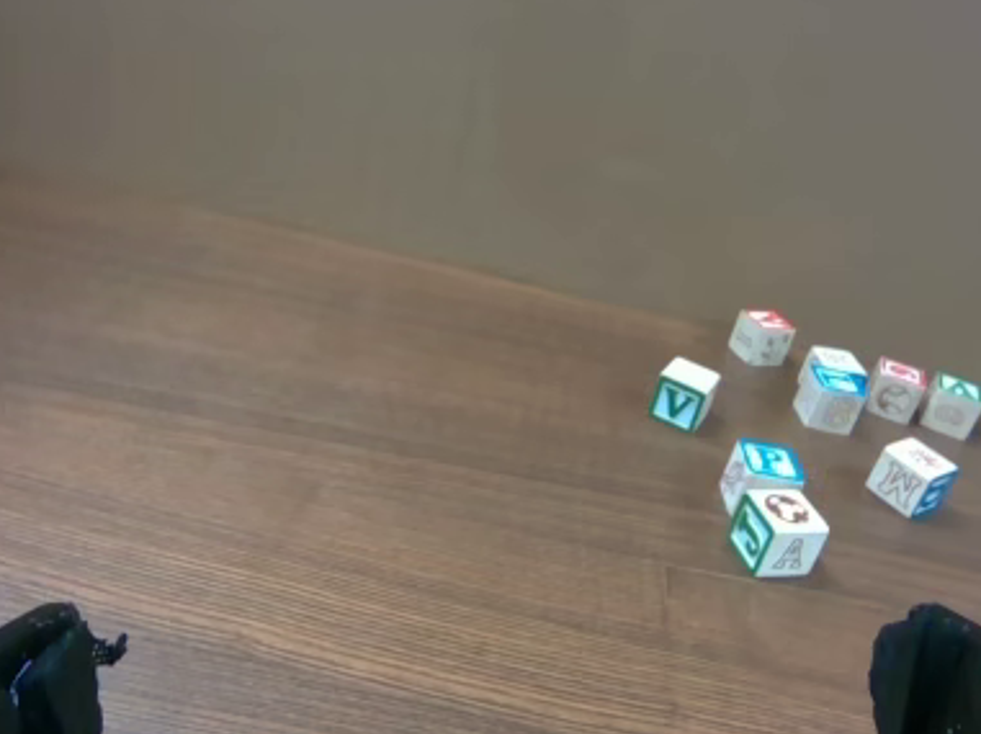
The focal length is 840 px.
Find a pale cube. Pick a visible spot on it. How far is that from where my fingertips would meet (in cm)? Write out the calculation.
Where the fingertips would meet: pixel (491, 648), depth ≈ 9.5 cm
Pale cube: pixel (915, 475), depth ≈ 45.2 cm
Forward = object depth − fingertip depth = 45.2 − 9.5 = 35.7 cm
Right of the fingertips ≈ 22.7 cm
Down from the fingertips ≈ 3.3 cm
Distance = √(forward² + right² + down²) = √(35.7² + 22.7² + 3.3²) = 42.4 cm
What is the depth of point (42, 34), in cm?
59.2
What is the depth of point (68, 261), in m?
0.525
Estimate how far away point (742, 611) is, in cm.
36.7
